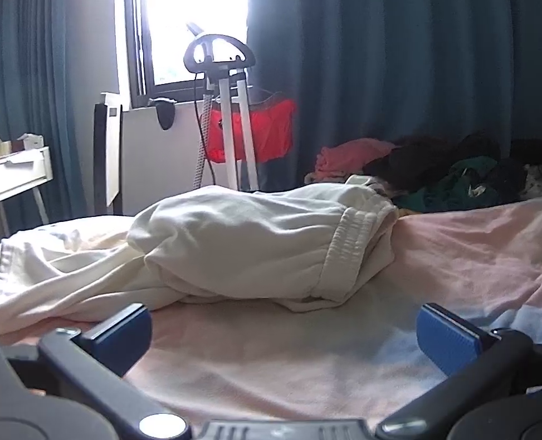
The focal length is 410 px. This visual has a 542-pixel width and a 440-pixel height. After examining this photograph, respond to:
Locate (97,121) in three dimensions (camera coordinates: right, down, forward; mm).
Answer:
(-498, -278, 1091)

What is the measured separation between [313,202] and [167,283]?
0.721 feet

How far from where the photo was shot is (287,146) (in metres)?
1.37

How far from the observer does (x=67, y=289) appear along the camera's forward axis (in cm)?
49.3

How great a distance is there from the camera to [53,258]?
597 millimetres

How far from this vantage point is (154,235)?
21.02 inches

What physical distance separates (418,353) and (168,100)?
66.90 inches

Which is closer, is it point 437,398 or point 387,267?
point 437,398

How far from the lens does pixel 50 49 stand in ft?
5.61

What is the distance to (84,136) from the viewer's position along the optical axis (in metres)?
1.91

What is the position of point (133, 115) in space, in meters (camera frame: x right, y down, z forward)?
(-0.650, -0.489, 1.839)

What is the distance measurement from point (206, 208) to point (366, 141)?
1.16 m

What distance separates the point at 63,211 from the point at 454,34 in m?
1.98

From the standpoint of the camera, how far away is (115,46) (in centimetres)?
178.3

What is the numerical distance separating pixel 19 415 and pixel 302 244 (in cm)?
44.2

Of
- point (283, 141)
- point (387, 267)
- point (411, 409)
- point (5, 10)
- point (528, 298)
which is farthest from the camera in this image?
point (5, 10)

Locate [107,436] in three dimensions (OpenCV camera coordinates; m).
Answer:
(-0.025, 0.033, 0.053)

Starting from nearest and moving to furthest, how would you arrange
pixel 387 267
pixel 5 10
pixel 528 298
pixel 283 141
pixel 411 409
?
pixel 411 409
pixel 528 298
pixel 387 267
pixel 283 141
pixel 5 10

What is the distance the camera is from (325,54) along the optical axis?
1573 millimetres

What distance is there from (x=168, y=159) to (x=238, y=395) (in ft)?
5.36

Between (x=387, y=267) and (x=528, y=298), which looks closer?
(x=528, y=298)

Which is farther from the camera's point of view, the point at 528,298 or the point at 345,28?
the point at 345,28

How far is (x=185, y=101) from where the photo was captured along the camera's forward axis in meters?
1.83
